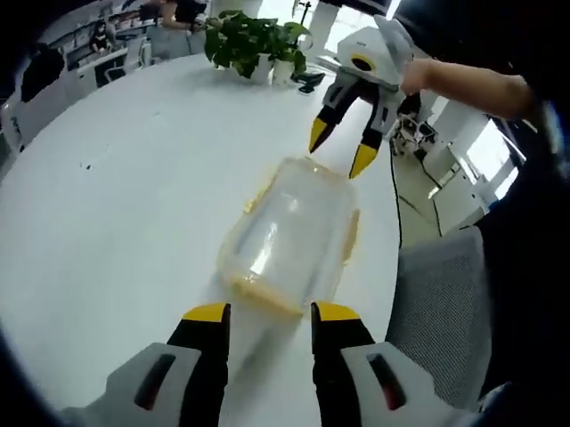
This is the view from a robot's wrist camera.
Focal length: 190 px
Which is more close to camera, the spot at (433, 192) or the spot at (213, 294)? -> the spot at (213, 294)
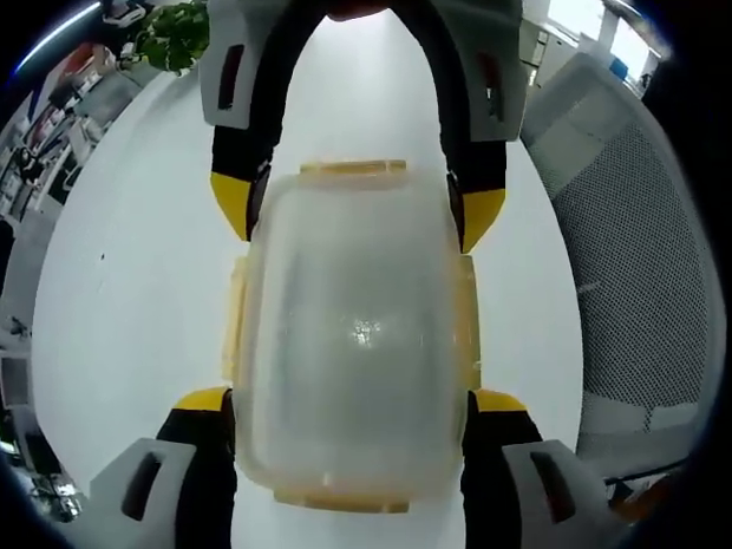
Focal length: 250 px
Which is more close to camera, the spot at (223, 237) or the spot at (273, 137)? -> the spot at (273, 137)
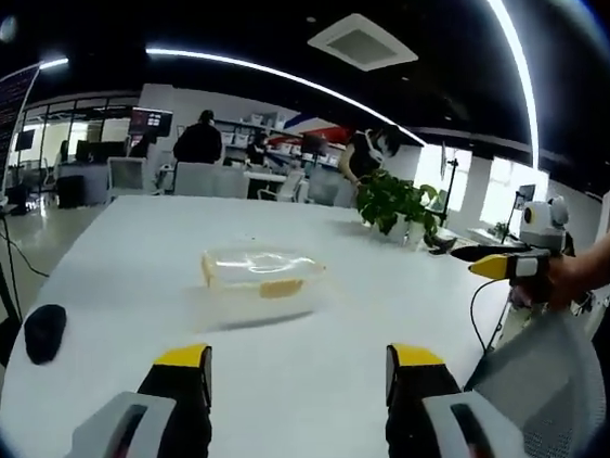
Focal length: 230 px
Which is more close to camera, the potted plant at (400, 207) or the white table at (121, 249)? -> the white table
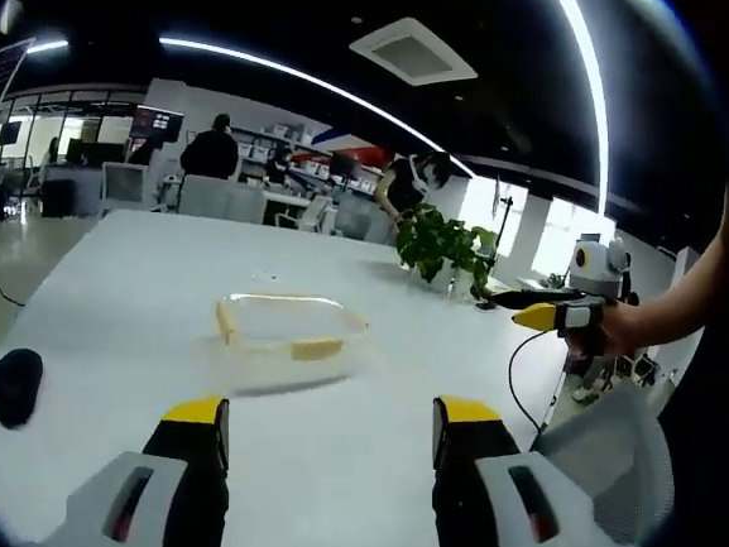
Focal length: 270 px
Which is more close to camera, the yellow latches at (316, 348) or the potted plant at (444, 243)? -> the yellow latches
